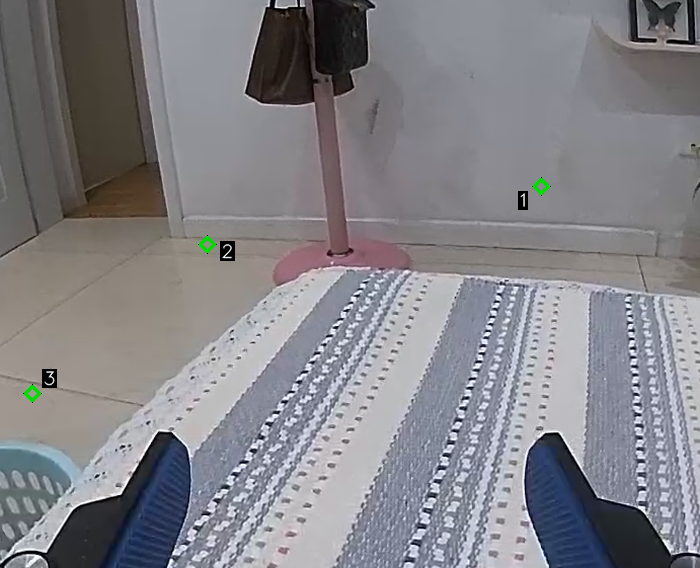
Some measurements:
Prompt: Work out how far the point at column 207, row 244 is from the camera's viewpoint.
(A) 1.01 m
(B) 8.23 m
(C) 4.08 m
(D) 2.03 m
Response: (D) 2.03 m

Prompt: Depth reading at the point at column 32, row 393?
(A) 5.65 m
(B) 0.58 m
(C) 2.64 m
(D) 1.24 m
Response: (D) 1.24 m

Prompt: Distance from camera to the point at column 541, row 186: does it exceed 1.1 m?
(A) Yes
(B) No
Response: (A) Yes

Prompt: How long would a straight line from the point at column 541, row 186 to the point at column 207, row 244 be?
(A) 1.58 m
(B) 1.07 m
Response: (B) 1.07 m

